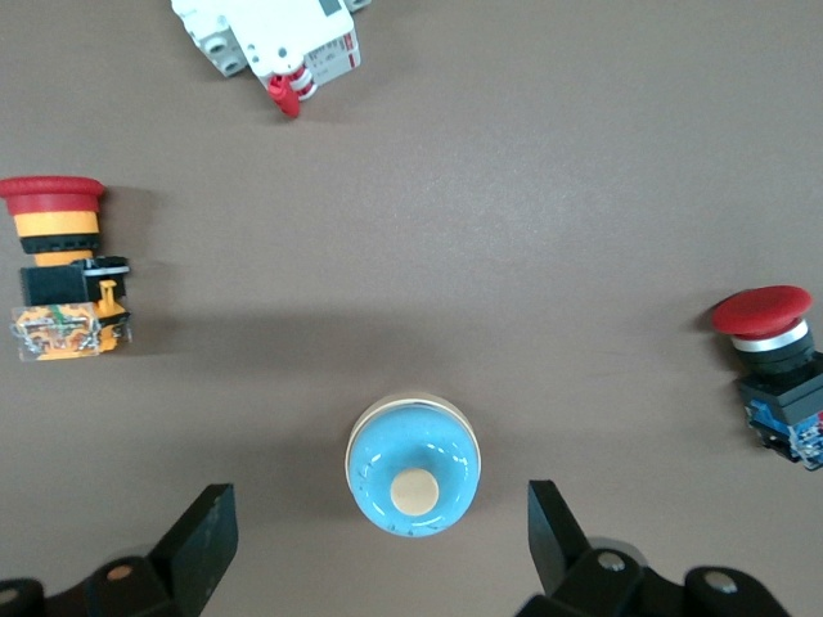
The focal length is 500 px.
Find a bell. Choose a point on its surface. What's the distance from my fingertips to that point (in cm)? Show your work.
Where the fingertips would meet: at (381, 491), depth ≈ 16.4 cm
Bell: at (414, 465), depth ≈ 20.7 cm
Ahead = object depth − fingertip depth = 20.7 − 16.4 = 4.3 cm
Right of the fingertips ≈ 1.1 cm
Down from the fingertips ≈ 0.5 cm
Distance = √(ahead² + right² + down²) = √(4.3² + 1.1² + 0.5²) = 4.5 cm
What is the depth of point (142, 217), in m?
0.232
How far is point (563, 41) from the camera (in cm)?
23.1
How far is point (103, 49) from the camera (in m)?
0.226
